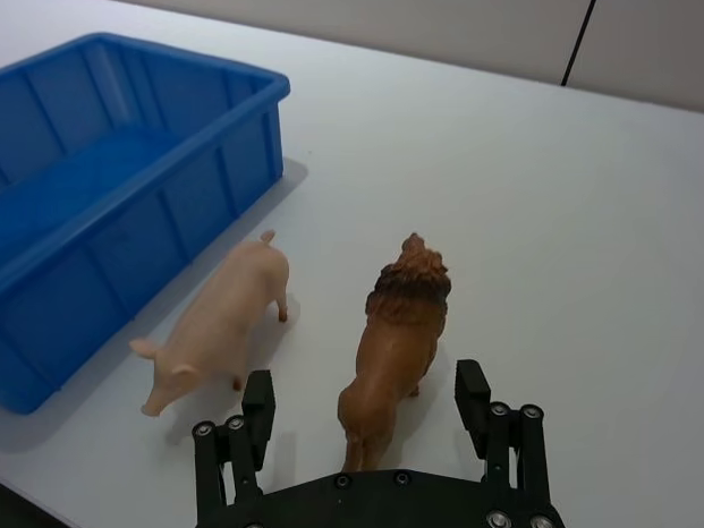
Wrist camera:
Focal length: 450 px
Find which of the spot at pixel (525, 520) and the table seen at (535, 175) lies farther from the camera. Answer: table seen at (535, 175)
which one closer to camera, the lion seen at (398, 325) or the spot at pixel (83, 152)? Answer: lion seen at (398, 325)
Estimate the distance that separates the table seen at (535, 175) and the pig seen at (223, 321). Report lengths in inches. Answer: 10.4
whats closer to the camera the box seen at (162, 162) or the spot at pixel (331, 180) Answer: box seen at (162, 162)
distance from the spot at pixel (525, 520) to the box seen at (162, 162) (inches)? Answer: 8.4
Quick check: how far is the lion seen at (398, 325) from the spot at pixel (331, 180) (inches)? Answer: 7.3
